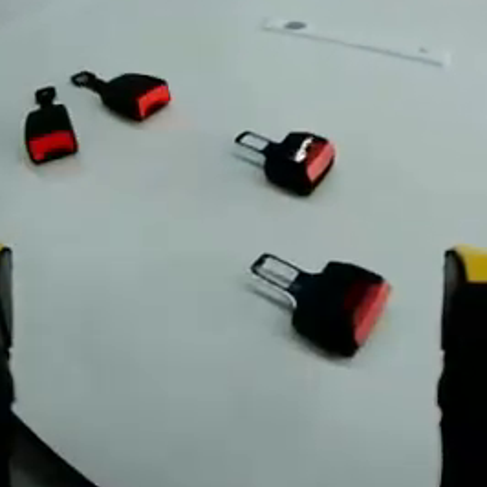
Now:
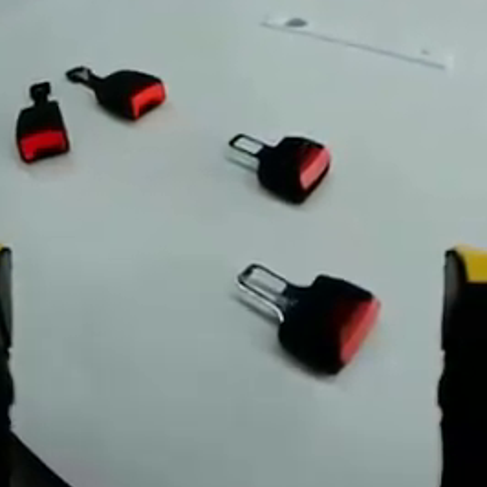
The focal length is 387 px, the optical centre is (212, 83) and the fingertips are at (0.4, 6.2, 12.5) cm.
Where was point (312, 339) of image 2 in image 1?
[325, 323]
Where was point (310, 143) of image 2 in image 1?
[314, 138]
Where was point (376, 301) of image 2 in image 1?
[386, 284]
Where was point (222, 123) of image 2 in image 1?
[226, 122]
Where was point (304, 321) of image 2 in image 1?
[317, 306]
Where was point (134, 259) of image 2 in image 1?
[145, 253]
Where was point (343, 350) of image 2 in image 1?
[357, 332]
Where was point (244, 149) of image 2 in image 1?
[250, 145]
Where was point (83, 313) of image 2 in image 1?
[95, 308]
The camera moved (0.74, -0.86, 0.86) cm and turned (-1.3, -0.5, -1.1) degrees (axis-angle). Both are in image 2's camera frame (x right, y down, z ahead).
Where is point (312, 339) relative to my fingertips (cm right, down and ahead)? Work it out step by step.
Match in image 1: (325, 323)
Lens distortion: too large to triangulate
Depth by eye ≈ 17.1 cm
Right of the camera ≈ 5.4 cm
Down from the camera ≈ 13.9 cm
From the fingertips = (right, down, depth) − fingertips = (5.4, 13.9, 17.1) − (0.4, 6.2, 12.5) = (5.0, 7.7, 4.6) cm
If I closed now, would that point be between the fingertips? no
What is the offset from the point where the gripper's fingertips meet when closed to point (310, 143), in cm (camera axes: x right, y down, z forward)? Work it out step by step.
Match in image 1: (314, 138)
Lens distortion: small
Without the rotation = (314, 138) rotated by (1.3, 0.5, 1.1) degrees = (316, 131)
Disparity in y = 131 − 143 = -12 px
Pixels from centre = 131 − 83 = 48 px
Depth = (focal length × move down − pixels from centre × move ahead) / disparity = (387 × (-0.86) − 48 × 0.86) / (-12) = (-332.82 − 41.28) / (-12) = -374.1 / (-12) = 31.2 cm
Right of the camera ≈ 8.1 cm
Down from the camera ≈ 5.0 cm
From the fingertips = (right, down, depth) − fingertips = (8.1, 5.0, 31.2) − (0.4, 6.2, 12.5) = (7.7, -1.2, 18.7) cm
If I closed now, would that point be between the fingertips? no
